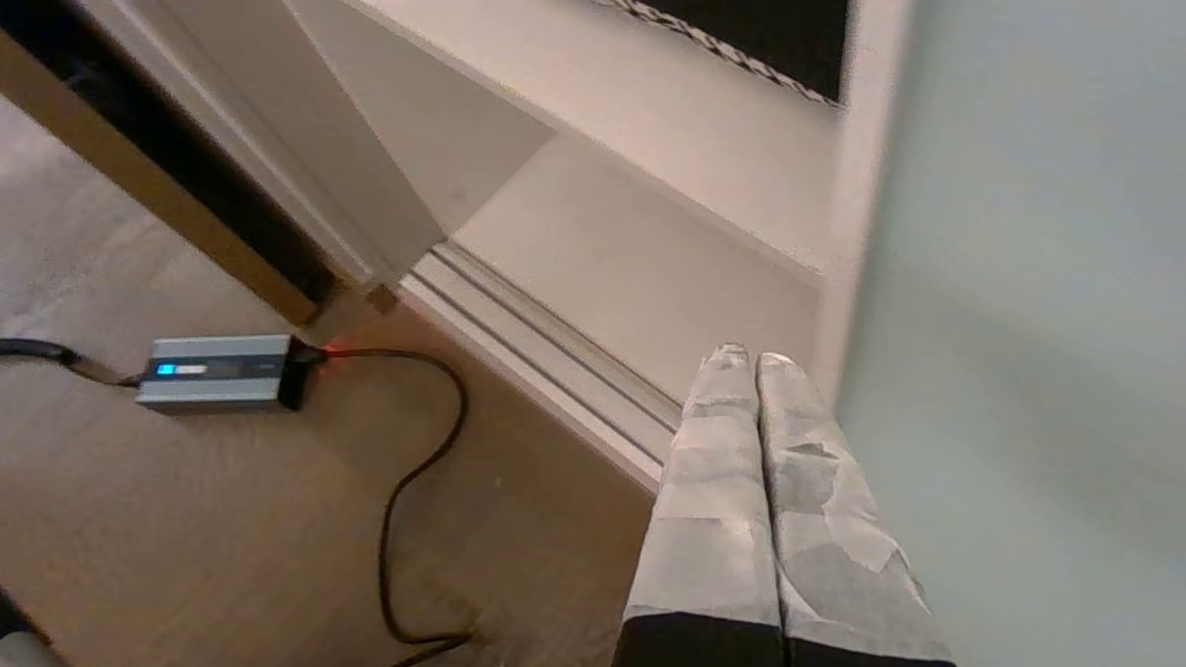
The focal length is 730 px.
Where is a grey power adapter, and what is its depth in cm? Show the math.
Position in the image: (212, 376)
Edge pixels: (141, 377), (309, 371)
Apparent span = √((309 − 141)² + (377 − 371)²) = 168 px
Real span ≈ 23.2 cm
Distance from the camera = focal length × real span ÷ apparent span = 730 × 23.2 ÷ 168 = 100.8 cm
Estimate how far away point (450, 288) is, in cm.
101.9
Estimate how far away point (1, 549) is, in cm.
101.1
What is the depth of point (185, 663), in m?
0.931
